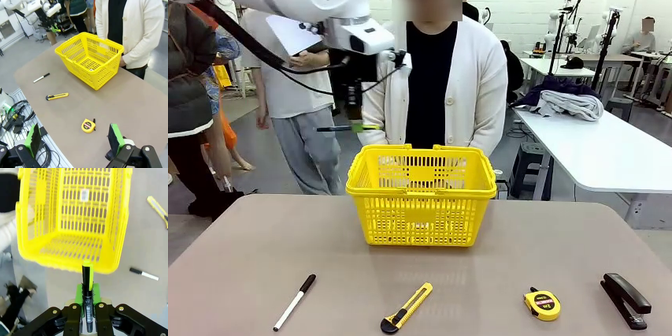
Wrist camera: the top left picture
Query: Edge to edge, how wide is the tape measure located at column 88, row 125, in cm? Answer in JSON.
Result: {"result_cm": 6.5}
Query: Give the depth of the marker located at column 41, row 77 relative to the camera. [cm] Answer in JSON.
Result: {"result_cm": 91.0}
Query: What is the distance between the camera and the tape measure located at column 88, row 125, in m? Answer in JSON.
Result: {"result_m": 0.577}
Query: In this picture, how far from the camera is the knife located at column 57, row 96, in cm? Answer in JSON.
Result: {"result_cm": 75.7}
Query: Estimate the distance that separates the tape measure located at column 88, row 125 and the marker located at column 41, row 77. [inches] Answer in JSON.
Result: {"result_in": 20.2}
